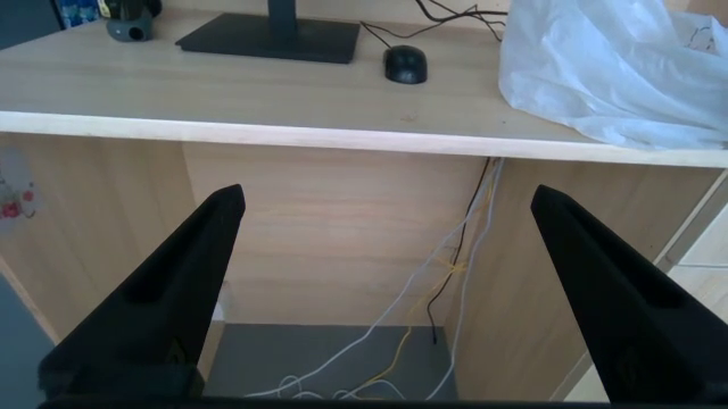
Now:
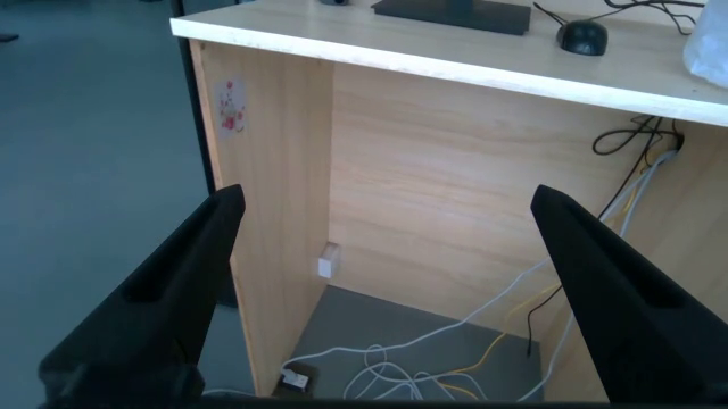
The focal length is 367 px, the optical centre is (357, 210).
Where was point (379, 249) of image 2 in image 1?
[272, 276]
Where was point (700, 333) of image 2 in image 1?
on the gripper
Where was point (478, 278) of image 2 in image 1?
[376, 284]
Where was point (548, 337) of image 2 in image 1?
[450, 321]
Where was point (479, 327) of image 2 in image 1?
[387, 327]
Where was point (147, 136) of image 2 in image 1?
out of view
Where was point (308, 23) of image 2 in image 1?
[85, 80]
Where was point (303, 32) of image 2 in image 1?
[67, 100]
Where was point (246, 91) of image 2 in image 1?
[30, 165]
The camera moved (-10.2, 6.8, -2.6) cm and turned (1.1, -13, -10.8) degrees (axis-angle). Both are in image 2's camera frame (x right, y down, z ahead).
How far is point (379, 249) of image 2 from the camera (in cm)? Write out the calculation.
Match in image 1: (272, 276)
Lens distortion: small
Corrected for the turn = (272, 276) rotated by (-1.1, 13, 10.8) degrees = (345, 272)
Parallax in x = 345 − 379 = -34 px
Pixels from centre = 345 − 357 = -12 px
Depth = (focal length × move right − pixels from centre × move ahead) / parallax = (367 × (-10.2) − (-12) × (-2.6)) / (-34) = (-3743.4 − 31.2) / (-34) = -3774.6 / (-34) = 111.0 cm
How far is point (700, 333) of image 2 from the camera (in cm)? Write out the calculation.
Match in image 1: it moves with the camera, so can't triangulate
Estimated depth ≈ 7.1 cm
